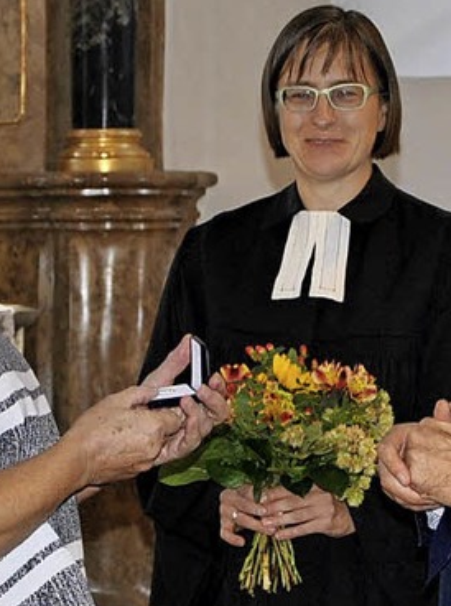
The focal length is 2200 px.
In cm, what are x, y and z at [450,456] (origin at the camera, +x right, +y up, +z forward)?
(28, -19, 277)

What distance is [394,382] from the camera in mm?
3780

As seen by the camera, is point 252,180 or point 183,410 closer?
point 183,410

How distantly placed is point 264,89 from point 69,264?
386 centimetres

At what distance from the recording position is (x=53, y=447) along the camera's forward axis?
9.26 feet

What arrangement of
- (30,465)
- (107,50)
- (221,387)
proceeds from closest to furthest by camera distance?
(30,465) < (221,387) < (107,50)

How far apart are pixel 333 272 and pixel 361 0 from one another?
470cm

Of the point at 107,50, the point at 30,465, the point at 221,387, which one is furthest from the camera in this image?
the point at 107,50

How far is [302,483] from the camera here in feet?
11.5

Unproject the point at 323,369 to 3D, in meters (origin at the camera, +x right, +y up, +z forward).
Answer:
(0.15, -0.10, 3.41)

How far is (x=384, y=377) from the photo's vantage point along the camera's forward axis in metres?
3.78

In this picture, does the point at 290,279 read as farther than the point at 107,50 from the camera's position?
No

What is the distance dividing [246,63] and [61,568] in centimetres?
546

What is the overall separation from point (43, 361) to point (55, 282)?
0.29m

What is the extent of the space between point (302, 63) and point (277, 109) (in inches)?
3.7

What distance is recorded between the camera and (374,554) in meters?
3.66

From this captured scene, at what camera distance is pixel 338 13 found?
3969 mm

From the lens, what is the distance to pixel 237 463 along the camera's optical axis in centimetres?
343

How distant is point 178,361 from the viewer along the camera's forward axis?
3.17 m

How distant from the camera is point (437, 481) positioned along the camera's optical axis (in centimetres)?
277

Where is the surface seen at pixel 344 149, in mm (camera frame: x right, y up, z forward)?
(209, 269, 3887)

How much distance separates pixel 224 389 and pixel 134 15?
462cm

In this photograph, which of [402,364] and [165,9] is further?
[165,9]
